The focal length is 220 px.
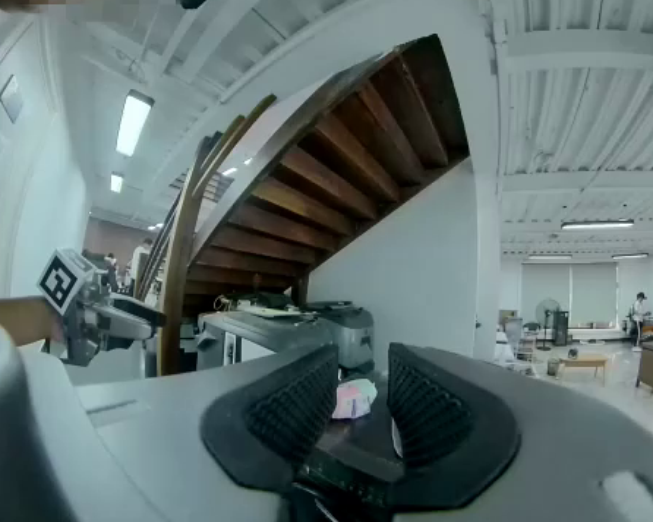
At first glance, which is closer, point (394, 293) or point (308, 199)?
point (308, 199)

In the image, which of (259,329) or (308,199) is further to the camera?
(308,199)

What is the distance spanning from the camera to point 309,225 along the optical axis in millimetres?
1963

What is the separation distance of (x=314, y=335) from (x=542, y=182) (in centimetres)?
261.6

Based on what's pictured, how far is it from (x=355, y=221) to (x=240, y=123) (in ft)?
4.256

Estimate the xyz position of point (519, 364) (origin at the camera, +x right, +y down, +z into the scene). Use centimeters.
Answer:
(207.2, 122.7, 180.9)

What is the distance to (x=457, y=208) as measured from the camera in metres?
1.634

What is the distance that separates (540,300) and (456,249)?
447.4 centimetres

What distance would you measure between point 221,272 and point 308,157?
141.6 cm

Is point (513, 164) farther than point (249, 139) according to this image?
Yes

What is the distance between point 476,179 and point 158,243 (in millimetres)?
3356

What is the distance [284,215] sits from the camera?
1743 mm

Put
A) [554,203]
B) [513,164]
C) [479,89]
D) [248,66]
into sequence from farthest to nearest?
[554,203] > [513,164] > [248,66] > [479,89]

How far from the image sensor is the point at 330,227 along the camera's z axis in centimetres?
187.6

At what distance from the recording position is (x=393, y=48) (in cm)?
71.0

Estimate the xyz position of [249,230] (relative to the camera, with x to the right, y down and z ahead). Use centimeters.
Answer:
(-60.9, -23.5, 172.5)

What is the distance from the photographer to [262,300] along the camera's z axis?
2054 mm

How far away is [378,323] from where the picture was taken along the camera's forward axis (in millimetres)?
1961

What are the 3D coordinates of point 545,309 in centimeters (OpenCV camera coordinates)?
(519.7, 132.5, 379.9)

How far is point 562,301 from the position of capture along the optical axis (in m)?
3.355

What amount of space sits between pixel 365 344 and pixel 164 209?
4.342 metres

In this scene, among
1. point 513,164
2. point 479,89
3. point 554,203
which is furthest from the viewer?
point 554,203

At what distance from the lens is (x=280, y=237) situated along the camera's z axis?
1.806 meters
